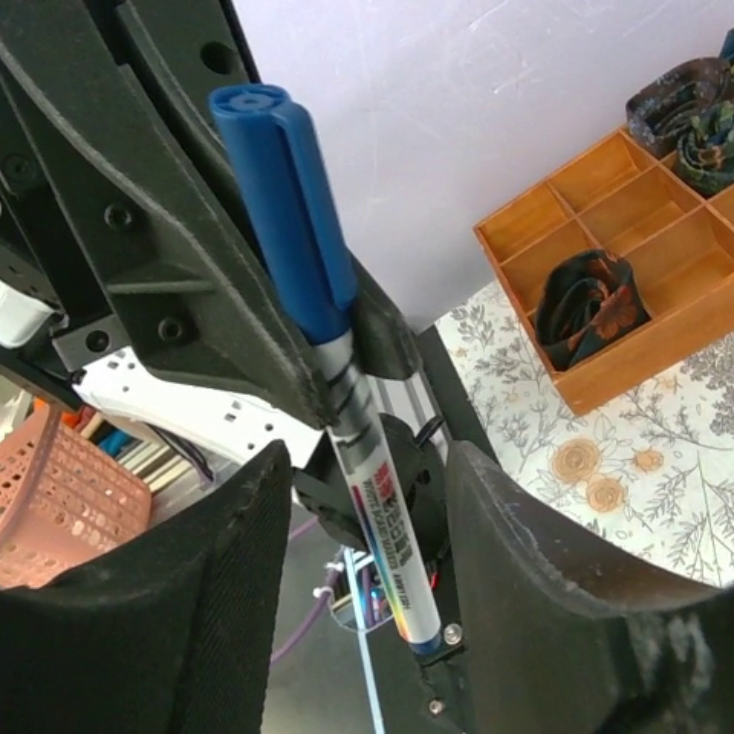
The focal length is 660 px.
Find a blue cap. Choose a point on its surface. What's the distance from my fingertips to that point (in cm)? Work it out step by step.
Where the fingertips would meet: at (371, 456), depth ≈ 14.9 cm
Blue cap: at (262, 121), depth ≈ 9.1 cm
Ahead = object depth - fingertip depth = 9.1 - 14.9 = -5.8 cm
Right of the fingertips ≈ -1.5 cm
Down from the fingertips ≈ -5.3 cm
Distance = √(ahead² + right² + down²) = √((-5.8)² + (-1.5)² + (-5.3)²) = 8.0 cm
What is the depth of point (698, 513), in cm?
43.2
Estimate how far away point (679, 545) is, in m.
0.427
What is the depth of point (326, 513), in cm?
44.6
